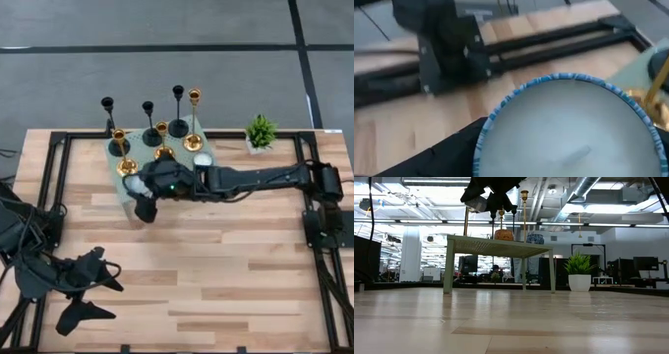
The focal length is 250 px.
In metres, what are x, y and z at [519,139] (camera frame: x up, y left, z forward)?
(-0.018, -0.003, 0.085)

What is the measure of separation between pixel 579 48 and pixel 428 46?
0.305 meters

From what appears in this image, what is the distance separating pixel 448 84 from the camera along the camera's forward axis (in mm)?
439

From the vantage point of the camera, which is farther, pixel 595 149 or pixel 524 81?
pixel 524 81

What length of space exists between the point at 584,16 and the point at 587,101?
537 millimetres

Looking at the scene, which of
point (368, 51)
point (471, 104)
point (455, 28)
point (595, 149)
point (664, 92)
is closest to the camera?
point (595, 149)

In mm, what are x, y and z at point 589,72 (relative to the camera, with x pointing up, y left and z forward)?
(30, -149, 458)

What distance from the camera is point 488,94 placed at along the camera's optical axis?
0.448 meters

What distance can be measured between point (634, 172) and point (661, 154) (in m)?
0.010

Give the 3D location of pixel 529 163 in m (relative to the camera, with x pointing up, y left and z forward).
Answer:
(-0.025, -0.006, 0.083)

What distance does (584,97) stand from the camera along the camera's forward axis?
83mm

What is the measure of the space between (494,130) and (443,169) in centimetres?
2.4

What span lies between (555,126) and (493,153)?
2.3 centimetres

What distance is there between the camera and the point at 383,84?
0.451 meters

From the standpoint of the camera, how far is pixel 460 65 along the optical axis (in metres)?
0.447

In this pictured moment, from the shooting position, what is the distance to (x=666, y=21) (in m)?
1.930

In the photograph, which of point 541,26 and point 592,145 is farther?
point 541,26

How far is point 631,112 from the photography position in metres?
0.079

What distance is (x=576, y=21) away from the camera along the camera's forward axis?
0.557 metres

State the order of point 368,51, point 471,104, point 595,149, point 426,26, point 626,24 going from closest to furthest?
point 595,149, point 426,26, point 471,104, point 626,24, point 368,51

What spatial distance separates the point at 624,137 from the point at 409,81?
17.30 inches

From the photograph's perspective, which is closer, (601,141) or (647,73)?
(601,141)

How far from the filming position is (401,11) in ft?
1.191
